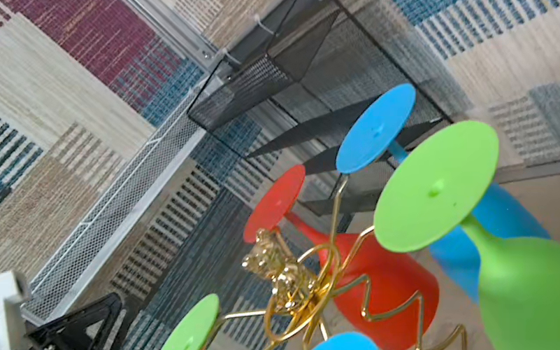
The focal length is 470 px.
Could you figure out which of the spot at (80, 318) and the spot at (11, 10) is farther away?
A) the spot at (11, 10) B) the spot at (80, 318)
Answer: A
Depth reading at the spot at (40, 190)?
A) 41.0 centimeters B) 164.8 centimeters C) 82.2 centimeters D) 330.4 centimeters
Answer: C
Distance of the spot at (105, 57) from the lens?
A) 89.1 centimeters B) 148.2 centimeters
Answer: A
Need depth of the spot at (163, 136) from the camera.
A) 446.0 centimeters B) 255.6 centimeters C) 84.0 centimeters D) 146.5 centimeters
Answer: C
